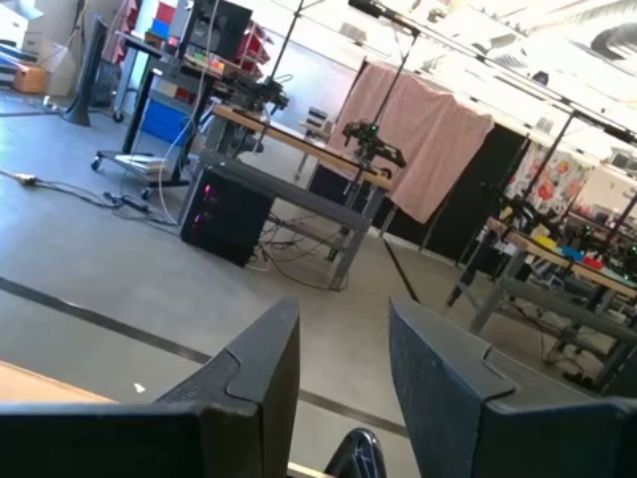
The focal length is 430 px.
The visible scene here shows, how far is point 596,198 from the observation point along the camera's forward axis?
187.46 inches

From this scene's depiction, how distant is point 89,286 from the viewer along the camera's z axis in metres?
1.947

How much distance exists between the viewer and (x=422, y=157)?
16.782ft

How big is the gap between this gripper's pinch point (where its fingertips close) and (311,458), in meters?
1.611

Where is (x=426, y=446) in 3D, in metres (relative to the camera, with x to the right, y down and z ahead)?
(0.020, 0.039, 0.081)

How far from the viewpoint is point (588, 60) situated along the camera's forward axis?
196.18 inches

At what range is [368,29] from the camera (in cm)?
404.8

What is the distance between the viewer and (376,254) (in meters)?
4.499

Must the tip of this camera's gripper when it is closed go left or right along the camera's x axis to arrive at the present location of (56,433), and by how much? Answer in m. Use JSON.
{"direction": "left", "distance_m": 0.029}

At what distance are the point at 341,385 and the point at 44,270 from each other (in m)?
1.481

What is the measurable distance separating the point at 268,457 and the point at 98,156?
382.0 centimetres

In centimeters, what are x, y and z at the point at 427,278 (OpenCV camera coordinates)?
(112.3, 40.4, 445.2)

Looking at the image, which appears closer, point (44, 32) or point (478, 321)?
point (478, 321)

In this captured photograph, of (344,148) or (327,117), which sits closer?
(344,148)

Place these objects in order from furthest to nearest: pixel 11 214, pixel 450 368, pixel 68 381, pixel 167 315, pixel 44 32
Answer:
1. pixel 44 32
2. pixel 11 214
3. pixel 167 315
4. pixel 68 381
5. pixel 450 368

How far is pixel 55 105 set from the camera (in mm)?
4545

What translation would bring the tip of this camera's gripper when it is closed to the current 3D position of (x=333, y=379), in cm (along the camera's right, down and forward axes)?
(6.5, 65.2, 194.9)

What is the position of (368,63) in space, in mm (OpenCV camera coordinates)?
(533, -1894, 4653)

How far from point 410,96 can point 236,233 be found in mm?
3069

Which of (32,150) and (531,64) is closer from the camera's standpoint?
(32,150)

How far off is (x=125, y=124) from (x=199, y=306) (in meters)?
3.772

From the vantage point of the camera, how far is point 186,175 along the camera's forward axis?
3.638m

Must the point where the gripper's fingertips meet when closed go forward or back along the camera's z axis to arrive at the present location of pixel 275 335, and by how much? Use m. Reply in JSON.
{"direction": "back", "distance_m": 0.028}

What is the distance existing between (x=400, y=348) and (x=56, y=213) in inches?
111.92

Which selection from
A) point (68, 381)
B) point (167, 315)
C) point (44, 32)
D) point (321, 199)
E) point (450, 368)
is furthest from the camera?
point (44, 32)

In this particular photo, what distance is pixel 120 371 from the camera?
1.552 metres

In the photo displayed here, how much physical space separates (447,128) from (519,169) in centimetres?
93.0
